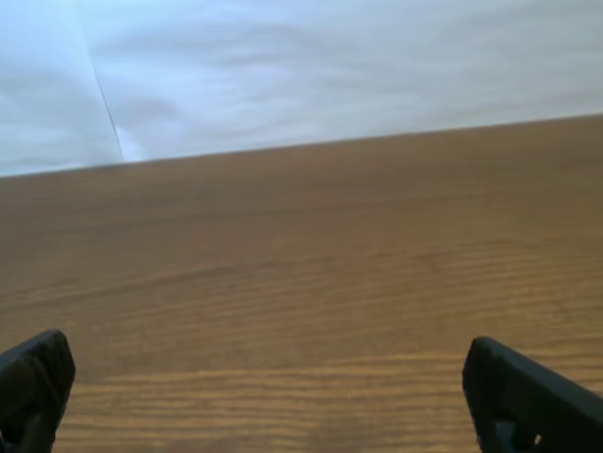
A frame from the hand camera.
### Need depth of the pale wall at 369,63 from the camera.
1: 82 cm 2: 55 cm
2

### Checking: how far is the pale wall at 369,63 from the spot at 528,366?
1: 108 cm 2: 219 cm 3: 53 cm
3

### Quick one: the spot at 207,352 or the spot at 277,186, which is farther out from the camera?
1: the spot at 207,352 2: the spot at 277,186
2

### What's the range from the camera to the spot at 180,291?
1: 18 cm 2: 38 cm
2

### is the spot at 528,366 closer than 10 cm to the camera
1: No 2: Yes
2

